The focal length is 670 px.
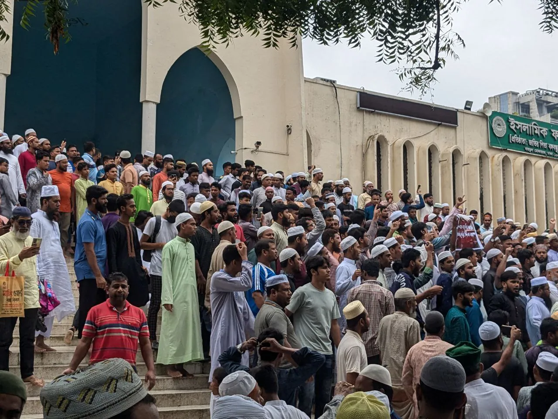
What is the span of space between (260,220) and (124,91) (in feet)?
28.5

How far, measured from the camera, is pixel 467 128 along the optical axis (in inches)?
946

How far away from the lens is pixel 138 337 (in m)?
5.83

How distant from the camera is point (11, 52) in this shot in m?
14.8

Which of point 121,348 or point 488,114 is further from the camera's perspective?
point 488,114

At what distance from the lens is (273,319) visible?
5.98 m

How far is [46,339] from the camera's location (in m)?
7.57

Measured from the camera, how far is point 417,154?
22.8 meters

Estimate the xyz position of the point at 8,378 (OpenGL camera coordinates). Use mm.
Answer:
(-1154, -722, -2848)

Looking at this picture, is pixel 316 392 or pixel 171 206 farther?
pixel 171 206

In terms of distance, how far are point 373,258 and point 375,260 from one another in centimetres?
83

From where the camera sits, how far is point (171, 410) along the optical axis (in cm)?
648

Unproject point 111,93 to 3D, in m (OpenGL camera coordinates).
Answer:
(-4.66, 3.22, -18.53)

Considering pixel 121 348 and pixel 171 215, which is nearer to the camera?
pixel 121 348

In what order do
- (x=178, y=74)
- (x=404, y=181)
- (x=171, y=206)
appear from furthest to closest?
1. (x=404, y=181)
2. (x=178, y=74)
3. (x=171, y=206)

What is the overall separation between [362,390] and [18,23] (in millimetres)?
14785

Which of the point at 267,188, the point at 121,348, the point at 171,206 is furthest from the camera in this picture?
the point at 267,188

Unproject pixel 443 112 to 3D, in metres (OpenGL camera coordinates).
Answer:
(5.76, 3.38, -23.31)

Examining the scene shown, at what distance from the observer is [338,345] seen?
634cm

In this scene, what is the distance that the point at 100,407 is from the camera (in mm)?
1896

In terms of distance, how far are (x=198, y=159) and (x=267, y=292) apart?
1349 centimetres

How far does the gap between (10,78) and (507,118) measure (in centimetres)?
1745

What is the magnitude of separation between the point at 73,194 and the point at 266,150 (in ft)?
25.6
